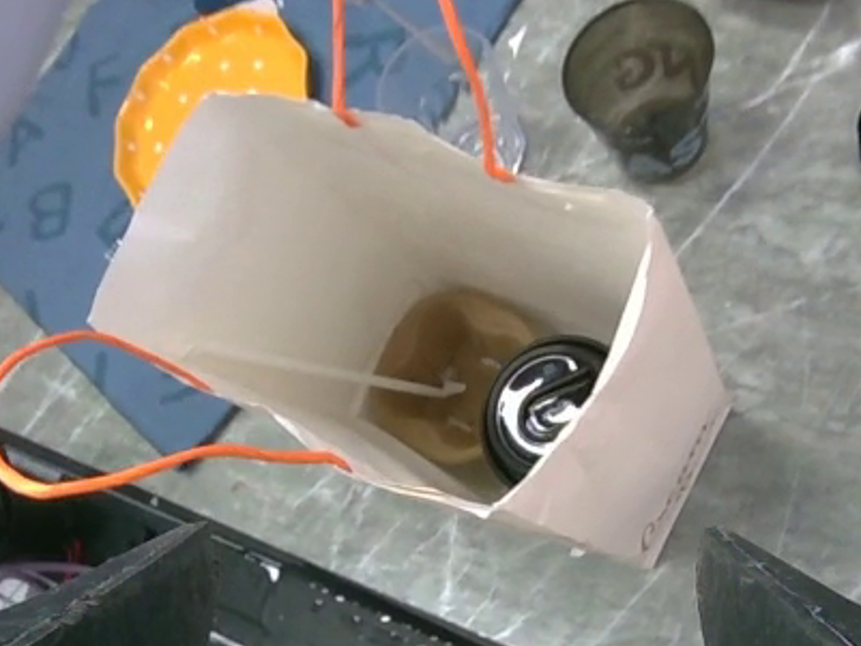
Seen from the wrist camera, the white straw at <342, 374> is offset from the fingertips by 8.4cm to the left.
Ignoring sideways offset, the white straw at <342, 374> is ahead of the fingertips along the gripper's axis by 28.9cm.
